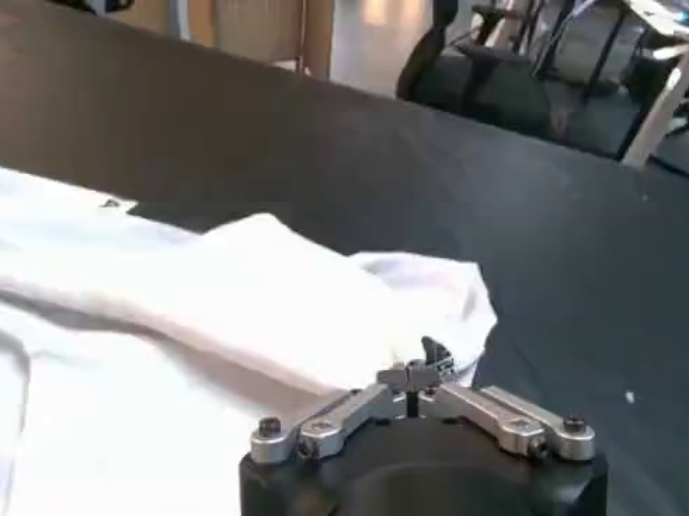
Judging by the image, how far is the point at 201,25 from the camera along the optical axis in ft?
7.224

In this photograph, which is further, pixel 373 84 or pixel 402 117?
pixel 373 84

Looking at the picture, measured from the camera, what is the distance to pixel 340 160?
449 mm

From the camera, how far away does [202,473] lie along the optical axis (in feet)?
0.719

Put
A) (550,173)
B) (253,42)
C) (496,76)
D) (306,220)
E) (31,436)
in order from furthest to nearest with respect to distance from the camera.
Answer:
1. (253,42)
2. (496,76)
3. (550,173)
4. (306,220)
5. (31,436)

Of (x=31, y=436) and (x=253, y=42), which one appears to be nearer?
(x=31, y=436)

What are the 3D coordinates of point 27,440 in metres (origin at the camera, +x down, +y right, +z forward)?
(0.085, -0.146, 0.222)

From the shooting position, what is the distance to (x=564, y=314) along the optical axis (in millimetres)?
327

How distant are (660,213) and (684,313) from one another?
0.149 meters

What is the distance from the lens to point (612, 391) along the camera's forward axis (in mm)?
280

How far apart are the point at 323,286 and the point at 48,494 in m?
0.162

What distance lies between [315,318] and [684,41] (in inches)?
60.14

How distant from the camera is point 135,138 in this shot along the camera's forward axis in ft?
1.431

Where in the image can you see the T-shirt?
(215, 310)

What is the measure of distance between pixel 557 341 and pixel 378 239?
0.154 m

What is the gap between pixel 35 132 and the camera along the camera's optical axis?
42.2cm

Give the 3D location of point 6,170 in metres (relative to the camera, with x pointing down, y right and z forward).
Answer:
(-0.067, -0.259, 0.373)

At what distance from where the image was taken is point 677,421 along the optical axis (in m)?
0.268
